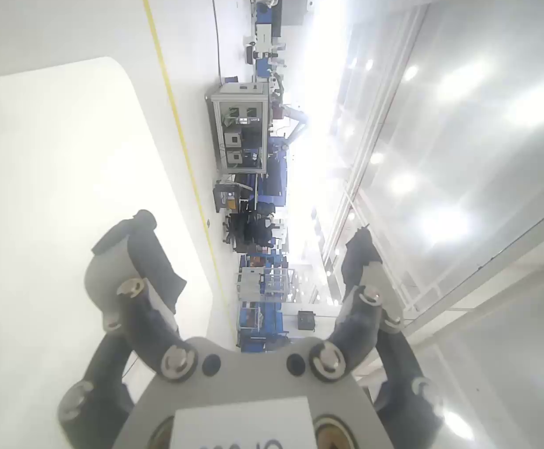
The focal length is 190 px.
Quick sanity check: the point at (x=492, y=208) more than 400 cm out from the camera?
no
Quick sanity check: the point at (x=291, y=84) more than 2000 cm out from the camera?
no
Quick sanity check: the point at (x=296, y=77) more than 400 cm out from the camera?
yes
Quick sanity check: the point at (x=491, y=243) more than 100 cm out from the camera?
yes
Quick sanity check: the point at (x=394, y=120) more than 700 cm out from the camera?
no
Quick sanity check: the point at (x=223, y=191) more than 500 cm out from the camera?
no
